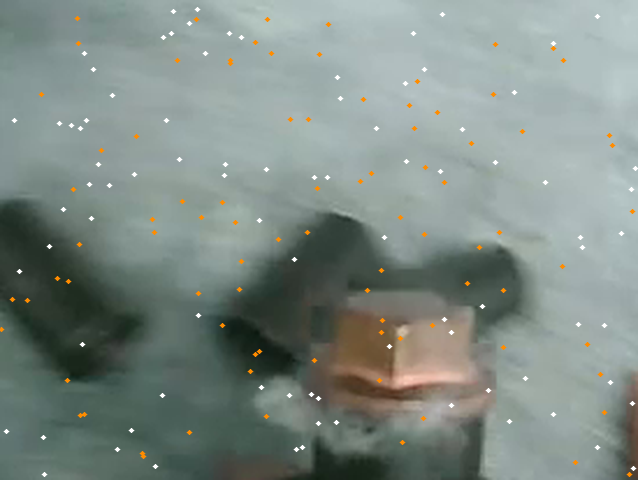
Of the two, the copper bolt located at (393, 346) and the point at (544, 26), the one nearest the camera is the copper bolt located at (393, 346).
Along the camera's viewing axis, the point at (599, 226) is 24.3 centimetres out.
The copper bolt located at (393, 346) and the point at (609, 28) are 20.2 centimetres apart.
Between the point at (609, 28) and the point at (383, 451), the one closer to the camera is the point at (383, 451).
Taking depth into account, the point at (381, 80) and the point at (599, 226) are 6.4 centimetres apart.
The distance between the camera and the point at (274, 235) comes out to 22.3 centimetres.
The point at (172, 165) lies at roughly 22.9 centimetres from the camera.
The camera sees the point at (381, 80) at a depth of 25.7 centimetres.
